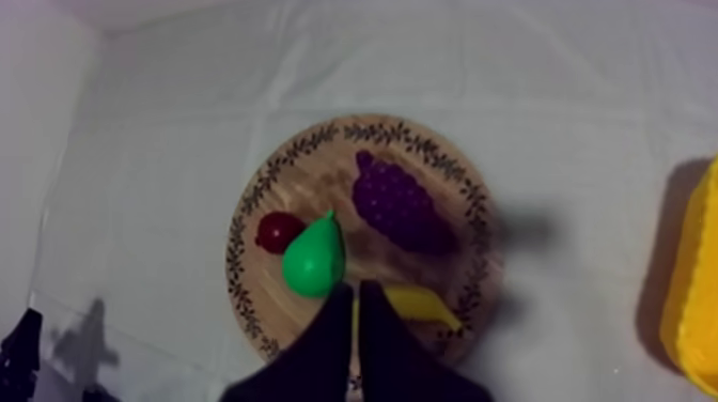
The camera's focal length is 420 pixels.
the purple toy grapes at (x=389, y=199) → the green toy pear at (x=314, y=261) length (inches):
3.6
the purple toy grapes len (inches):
4.5
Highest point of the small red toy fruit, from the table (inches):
1.8
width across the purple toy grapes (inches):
2.2
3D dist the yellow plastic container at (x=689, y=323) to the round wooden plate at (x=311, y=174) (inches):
15.6
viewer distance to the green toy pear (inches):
15.1
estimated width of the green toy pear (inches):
2.3
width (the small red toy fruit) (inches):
1.8
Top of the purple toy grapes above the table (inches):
2.0
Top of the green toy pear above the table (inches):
2.1
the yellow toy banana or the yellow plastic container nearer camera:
yellow plastic container
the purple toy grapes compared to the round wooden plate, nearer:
purple toy grapes
